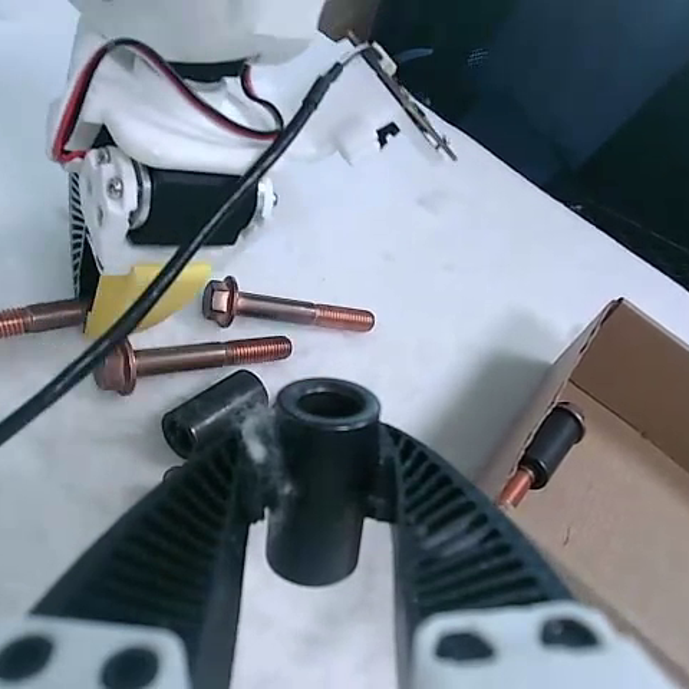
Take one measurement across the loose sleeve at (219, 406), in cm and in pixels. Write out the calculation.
Real size ≈ 3.7 cm
Endpoints: (167, 443), (260, 379)
Size in the image = sqrt((260 - 167)^2 + (443 - 379)^2) = 113 px
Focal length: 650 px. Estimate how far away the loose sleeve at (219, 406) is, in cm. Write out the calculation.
Depth = focal length * real size / size in the image = 650 * 3.7 / 113 = 21.3 cm
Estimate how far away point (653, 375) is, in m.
0.283
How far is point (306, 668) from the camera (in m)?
0.184
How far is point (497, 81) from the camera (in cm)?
45.7
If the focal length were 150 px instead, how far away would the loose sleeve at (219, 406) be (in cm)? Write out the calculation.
Depth = focal length * real size / size in the image = 150 * 3.7 / 113 = 4.9 cm
